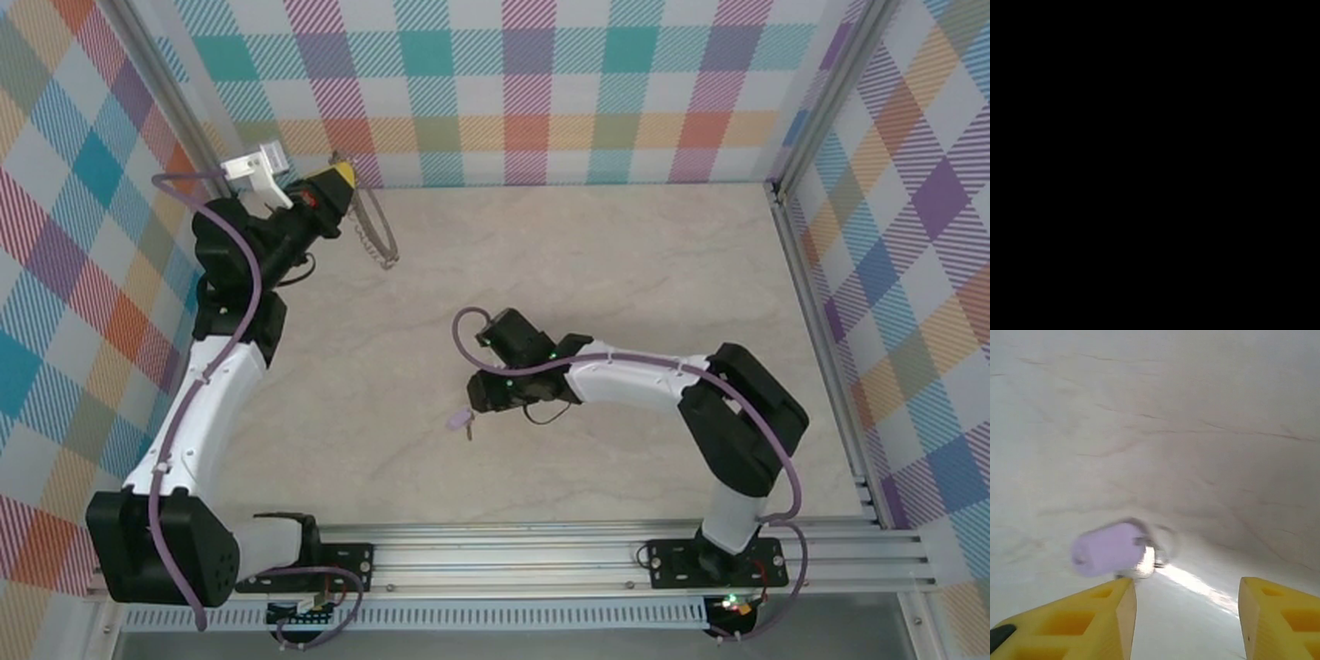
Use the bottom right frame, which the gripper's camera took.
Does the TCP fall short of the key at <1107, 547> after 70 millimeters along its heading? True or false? False
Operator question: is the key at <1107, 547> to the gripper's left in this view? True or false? True
